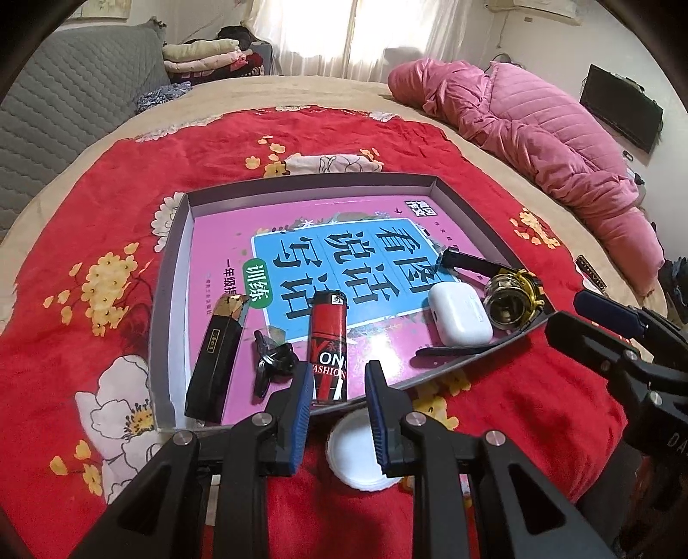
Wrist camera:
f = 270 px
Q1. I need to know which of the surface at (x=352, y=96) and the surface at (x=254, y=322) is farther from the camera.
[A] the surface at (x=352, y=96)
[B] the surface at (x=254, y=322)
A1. [A] the surface at (x=352, y=96)

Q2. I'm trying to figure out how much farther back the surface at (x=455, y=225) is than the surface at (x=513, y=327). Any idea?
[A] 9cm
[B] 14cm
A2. [A] 9cm

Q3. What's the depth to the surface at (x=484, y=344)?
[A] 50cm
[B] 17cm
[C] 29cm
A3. [B] 17cm

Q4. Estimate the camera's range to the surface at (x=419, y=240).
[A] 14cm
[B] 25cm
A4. [B] 25cm

